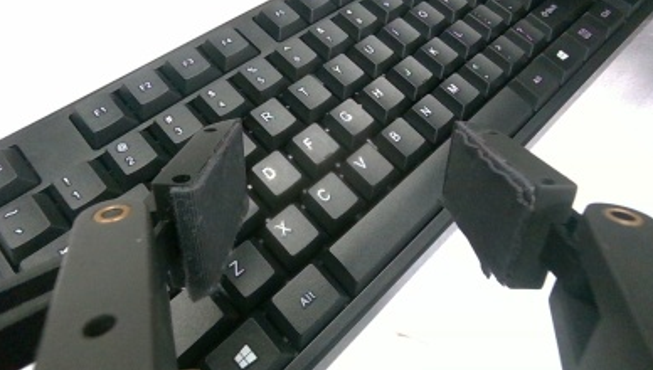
Q: Tell me how far into the scene the surface at (544, 266) sits, measured from the camera.
[A] 80 millimeters
[B] 142 millimeters
A: A
Q: Looking at this photo, what's the depth of the letter keys located at (327, 138)?
[A] 277 millimeters
[B] 564 millimeters
[C] 1149 millimeters
[D] 136 millimeters
A: D
Q: Give me the depth of the surface at (551, 111).
[A] 82 millimeters
[B] 163 millimeters
A: B
Q: So is the surface at (197, 185) further from the camera than 30 millimeters, would you say?
[A] Yes
[B] No
A: A
Q: What's the depth to the surface at (389, 280)?
[A] 187 millimeters
[B] 121 millimeters
A: B
Q: Estimate the distance between the camera and the surface at (54, 360).
[A] 8 millimeters
[B] 15 millimeters
[C] 47 millimeters
[D] 26 millimeters
A: C
Q: Depth of the surface at (517, 71) from the viewer?
[A] 20 millimeters
[B] 83 millimeters
[C] 41 millimeters
[D] 170 millimeters
A: D
